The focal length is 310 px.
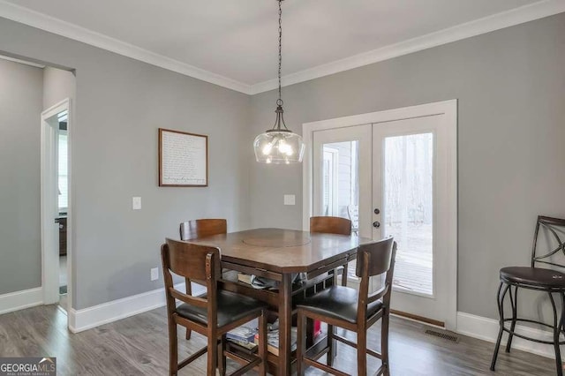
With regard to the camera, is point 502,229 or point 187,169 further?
point 187,169

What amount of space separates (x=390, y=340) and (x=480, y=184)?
1.46m

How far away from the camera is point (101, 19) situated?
8.16ft

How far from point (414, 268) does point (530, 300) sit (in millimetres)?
851

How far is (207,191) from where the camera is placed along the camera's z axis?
12.1 feet

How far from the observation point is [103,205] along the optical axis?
2.83 meters

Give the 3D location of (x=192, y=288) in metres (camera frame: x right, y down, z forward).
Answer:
(-1.03, 1.15, 3.60)

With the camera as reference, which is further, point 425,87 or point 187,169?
point 187,169

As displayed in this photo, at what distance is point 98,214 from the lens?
2801 millimetres

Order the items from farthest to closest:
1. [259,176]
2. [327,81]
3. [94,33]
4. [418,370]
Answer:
[259,176] > [327,81] > [94,33] > [418,370]

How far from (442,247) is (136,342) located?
266cm

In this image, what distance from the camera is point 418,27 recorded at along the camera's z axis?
2.62m

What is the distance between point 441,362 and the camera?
2.19 meters

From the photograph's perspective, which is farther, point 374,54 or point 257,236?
point 374,54

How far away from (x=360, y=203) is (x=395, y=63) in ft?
4.58

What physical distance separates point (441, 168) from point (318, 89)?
1576 millimetres

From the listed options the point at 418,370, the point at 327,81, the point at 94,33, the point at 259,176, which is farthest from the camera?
the point at 259,176

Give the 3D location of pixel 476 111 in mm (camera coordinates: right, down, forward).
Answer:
(1586, -625, 2566)

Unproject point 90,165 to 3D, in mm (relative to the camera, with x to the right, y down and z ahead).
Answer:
(-1688, -198, 2756)

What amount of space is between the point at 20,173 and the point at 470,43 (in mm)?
4462

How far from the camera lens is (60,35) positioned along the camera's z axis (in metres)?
2.56

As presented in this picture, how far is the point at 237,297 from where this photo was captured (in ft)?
6.15

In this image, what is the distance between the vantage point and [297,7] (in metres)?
2.31
